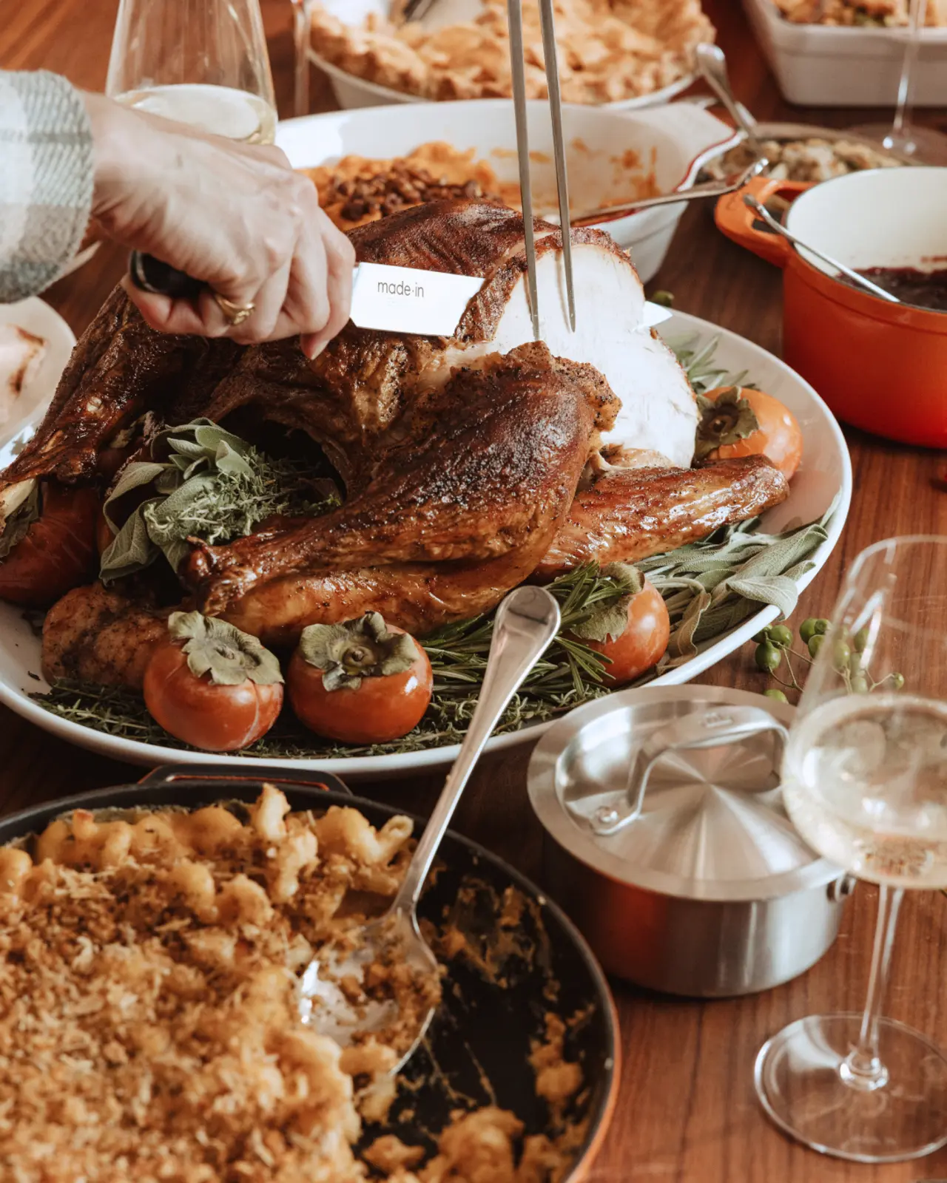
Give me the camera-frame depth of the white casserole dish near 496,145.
In this image, the depth of the white casserole dish near 496,145 is roughly 145.6 centimeters.

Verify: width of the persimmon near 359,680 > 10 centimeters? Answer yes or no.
No

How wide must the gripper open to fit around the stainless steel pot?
The real-world width of the stainless steel pot is close to 13.4 centimeters.

